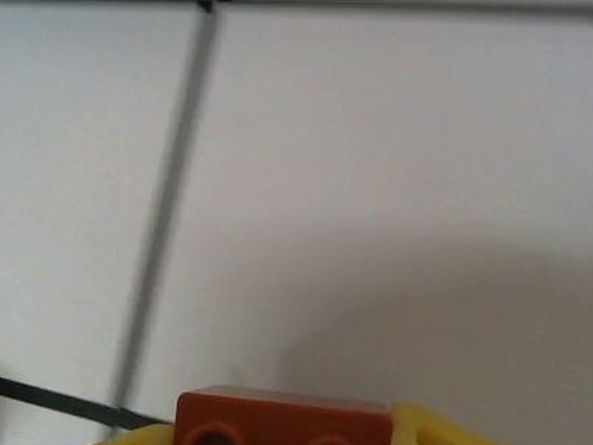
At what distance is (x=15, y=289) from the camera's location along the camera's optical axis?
0.434 ft

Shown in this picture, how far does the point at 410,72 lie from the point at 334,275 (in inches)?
1.85

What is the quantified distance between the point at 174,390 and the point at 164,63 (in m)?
0.077

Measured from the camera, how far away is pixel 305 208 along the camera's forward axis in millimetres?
124

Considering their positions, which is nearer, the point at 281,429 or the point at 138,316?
the point at 281,429

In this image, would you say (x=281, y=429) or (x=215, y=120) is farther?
(x=215, y=120)

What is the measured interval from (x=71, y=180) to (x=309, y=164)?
0.058m

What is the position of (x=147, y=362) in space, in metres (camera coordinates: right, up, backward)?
(-0.032, -0.030, -0.122)

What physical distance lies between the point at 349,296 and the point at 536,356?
0.036 metres

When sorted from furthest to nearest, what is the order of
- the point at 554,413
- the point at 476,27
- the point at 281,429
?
the point at 476,27 > the point at 554,413 > the point at 281,429

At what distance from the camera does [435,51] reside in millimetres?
127

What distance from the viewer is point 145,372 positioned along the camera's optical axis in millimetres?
121

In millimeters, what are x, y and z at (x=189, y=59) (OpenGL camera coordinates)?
(-26, 39, -138)

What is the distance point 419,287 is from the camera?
0.378 feet

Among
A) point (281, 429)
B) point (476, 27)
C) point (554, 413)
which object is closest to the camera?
point (281, 429)

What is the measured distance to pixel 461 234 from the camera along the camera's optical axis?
0.116 m

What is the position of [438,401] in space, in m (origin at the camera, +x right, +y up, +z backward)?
(0.027, -0.034, -0.109)

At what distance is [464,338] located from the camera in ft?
0.365

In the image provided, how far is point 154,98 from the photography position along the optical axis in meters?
0.138

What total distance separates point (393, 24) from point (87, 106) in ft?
0.248

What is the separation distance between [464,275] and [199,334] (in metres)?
0.055

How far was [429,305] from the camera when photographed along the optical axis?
11.4 centimetres

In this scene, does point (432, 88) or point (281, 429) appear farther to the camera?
point (432, 88)
